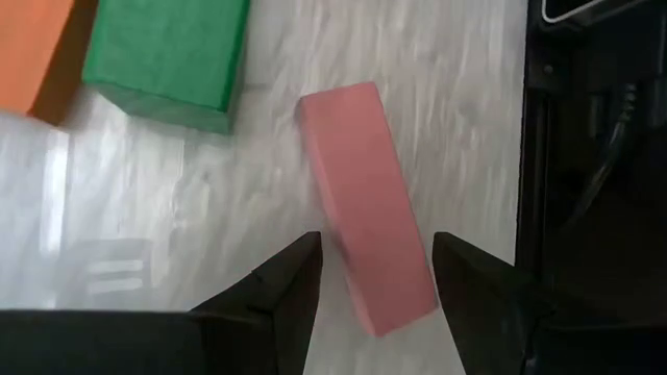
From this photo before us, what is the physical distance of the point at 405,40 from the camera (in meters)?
0.126

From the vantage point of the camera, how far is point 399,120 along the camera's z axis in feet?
0.407

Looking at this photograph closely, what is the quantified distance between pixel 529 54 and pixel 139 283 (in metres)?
0.168

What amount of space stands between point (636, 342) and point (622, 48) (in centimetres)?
11.8

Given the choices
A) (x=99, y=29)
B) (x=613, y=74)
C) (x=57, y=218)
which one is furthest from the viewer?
(x=613, y=74)

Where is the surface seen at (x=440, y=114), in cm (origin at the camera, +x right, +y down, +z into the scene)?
(4.0, -2.9, 12.9)

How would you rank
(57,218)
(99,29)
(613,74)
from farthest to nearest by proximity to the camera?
(613,74), (57,218), (99,29)

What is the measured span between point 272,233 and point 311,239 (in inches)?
0.69

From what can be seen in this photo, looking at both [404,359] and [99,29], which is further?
[404,359]

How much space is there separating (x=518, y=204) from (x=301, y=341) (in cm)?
10.5

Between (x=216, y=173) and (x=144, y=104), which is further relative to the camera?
(x=216, y=173)

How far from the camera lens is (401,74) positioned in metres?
0.125

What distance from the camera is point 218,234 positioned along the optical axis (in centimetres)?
10.5

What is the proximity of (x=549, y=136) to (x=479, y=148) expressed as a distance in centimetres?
3.1

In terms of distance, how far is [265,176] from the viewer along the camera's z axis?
0.109 metres

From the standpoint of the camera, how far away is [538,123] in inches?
5.48

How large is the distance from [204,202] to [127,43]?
48 millimetres

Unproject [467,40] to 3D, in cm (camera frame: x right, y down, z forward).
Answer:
(5.2, -6.0, 13.4)

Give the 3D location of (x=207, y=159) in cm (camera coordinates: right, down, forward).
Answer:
(-4.0, -1.0, 10.5)

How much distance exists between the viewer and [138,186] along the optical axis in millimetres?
99

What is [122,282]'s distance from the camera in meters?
0.097

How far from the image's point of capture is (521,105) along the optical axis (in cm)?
14.0

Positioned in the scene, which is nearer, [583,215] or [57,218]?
[57,218]
